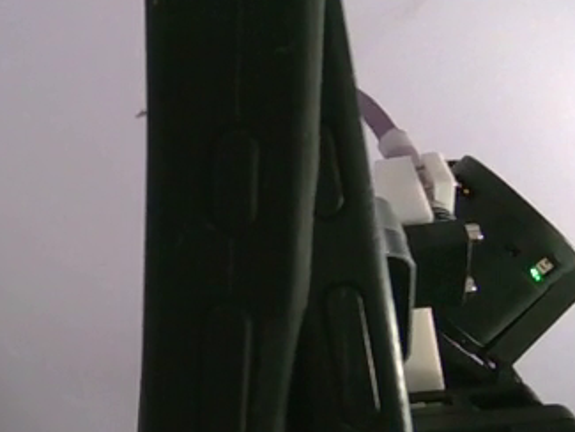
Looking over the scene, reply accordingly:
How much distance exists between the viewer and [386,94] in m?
0.76

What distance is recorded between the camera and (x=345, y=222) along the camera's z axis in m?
0.07

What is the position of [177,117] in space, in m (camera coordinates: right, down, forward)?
(-0.009, -0.008, 0.064)

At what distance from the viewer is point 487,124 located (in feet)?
2.54

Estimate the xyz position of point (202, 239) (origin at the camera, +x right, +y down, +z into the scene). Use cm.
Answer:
(-0.7, 0.2, 6.5)

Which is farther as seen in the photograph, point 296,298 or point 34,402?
point 34,402

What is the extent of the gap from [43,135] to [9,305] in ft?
0.59

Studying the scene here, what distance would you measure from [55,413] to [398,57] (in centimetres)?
50.2

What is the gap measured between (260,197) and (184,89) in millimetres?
11

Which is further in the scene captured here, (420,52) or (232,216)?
(420,52)

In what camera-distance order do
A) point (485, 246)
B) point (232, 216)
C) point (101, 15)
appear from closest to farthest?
point (232, 216)
point (485, 246)
point (101, 15)

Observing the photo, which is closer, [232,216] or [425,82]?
[232,216]

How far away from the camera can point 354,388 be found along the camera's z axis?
7.4 centimetres

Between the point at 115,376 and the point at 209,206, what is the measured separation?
76.5cm

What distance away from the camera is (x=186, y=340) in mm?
66

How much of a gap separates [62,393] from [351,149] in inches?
30.60

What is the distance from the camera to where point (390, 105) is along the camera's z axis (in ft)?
2.50

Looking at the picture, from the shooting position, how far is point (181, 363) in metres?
0.07

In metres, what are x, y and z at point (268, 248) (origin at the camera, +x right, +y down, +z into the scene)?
(-0.002, 0.003, 0.066)

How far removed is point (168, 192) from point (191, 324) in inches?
0.46

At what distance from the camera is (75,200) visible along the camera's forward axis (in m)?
0.76

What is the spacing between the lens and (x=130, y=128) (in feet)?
2.48

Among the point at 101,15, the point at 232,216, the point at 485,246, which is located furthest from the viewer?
the point at 101,15
